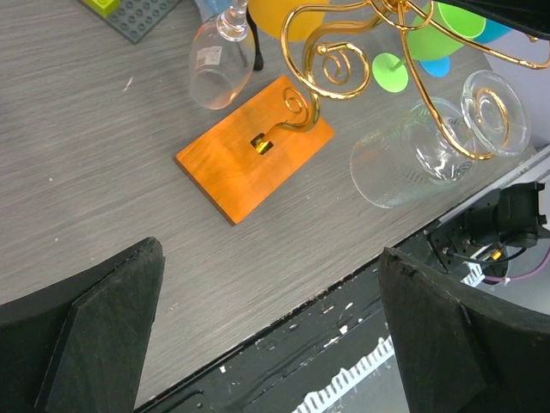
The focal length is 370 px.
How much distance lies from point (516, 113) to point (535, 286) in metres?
0.578

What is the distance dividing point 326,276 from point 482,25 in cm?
41.2

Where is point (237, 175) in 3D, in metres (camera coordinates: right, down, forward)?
(-0.050, -0.042, 0.503)

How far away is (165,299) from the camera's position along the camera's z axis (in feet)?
1.510

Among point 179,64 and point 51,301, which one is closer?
point 51,301

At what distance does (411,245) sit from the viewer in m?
0.593

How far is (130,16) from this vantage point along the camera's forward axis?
51.2 cm

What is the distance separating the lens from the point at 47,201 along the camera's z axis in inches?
17.34

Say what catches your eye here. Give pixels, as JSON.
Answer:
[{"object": "clear wine glass", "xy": [410, 160]}, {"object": "wine glass rack", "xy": [235, 176]}]

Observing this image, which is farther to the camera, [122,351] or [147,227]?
[147,227]

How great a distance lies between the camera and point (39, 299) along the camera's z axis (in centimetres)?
8.7

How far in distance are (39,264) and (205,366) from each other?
0.759 ft

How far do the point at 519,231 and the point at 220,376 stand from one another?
456 millimetres

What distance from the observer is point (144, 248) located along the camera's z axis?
0.431 feet

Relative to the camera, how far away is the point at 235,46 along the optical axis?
0.978ft

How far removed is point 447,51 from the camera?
0.535 m

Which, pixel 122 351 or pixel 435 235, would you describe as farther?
pixel 435 235

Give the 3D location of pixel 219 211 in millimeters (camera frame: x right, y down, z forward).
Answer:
(-75, 6, 501)
